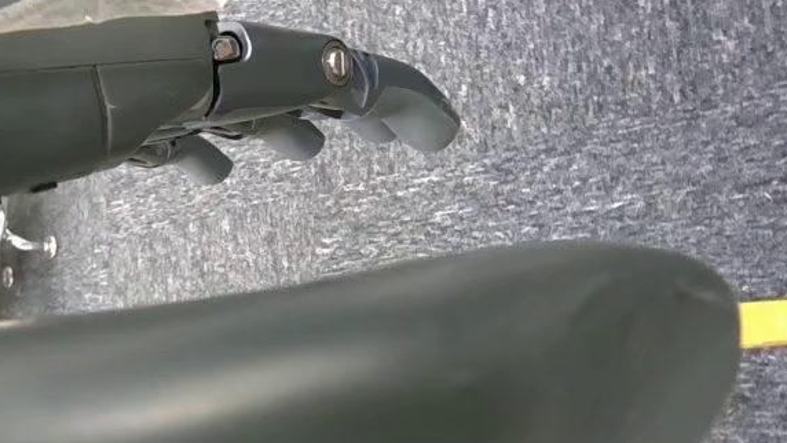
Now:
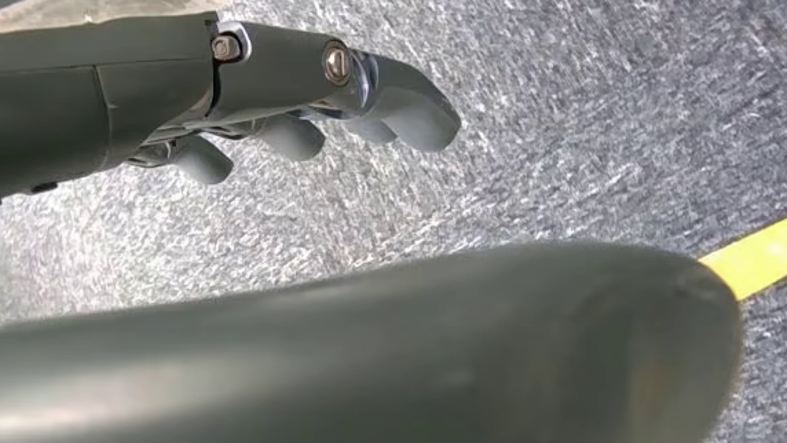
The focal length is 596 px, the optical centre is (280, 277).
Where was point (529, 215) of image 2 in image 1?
[524, 206]
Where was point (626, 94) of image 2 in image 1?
[663, 125]
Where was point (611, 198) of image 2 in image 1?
[605, 221]
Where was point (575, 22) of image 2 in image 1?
[648, 28]
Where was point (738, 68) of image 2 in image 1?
[775, 143]
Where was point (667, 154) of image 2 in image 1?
[673, 201]
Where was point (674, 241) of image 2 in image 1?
hidden
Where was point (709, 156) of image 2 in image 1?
[709, 217]
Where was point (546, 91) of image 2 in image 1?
[590, 89]
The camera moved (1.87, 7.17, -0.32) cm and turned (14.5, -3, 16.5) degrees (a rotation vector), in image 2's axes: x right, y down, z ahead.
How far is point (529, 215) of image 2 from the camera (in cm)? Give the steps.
In image 1: (524, 206)
Lens distortion: small
Corrected for the turn = (524, 206) rotated by (-14.5, 3, -16.5) degrees = (548, 284)
Parallax in y = 284 - 215 = 69 px
Pixels from centre = 284 - 277 = 7 px
Depth = (focal length * move down - pixels from centre * move ahead) / parallax = (596 * 7.17 - 7 * (-0.32)) / 69 = (4273.32 - (-2.24)) / 69 = 4275.56 / 69 = 62.0 cm
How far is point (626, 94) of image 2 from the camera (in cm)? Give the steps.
In image 1: (663, 125)
Lens distortion: small
Corrected for the turn = (663, 125) rotated by (-14.5, 3, -16.5) degrees = (649, 171)
Parallax in y = 171 - 94 = 77 px
Pixels from centre = 171 - 277 = -106 px
Depth = (focal length * move down - pixels from centre * move ahead) / parallax = (596 * 7.17 - (-106) * (-0.32)) / 77 = (4273.32 - 33.92) / 77 = 4239.4 / 77 = 55.1 cm
